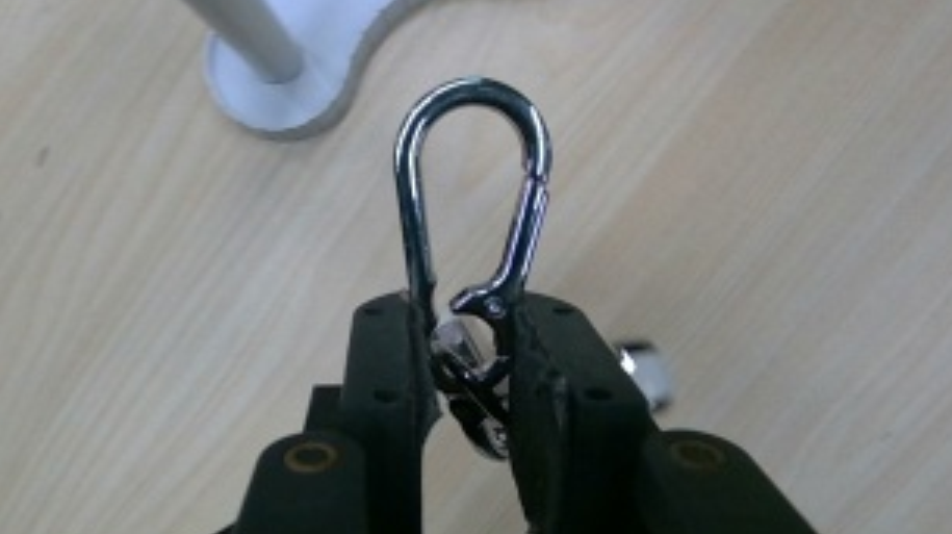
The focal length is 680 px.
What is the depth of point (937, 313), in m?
0.253
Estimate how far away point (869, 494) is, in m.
0.255
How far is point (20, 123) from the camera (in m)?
0.288
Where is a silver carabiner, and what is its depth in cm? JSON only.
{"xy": [469, 376], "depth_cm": 12.0}
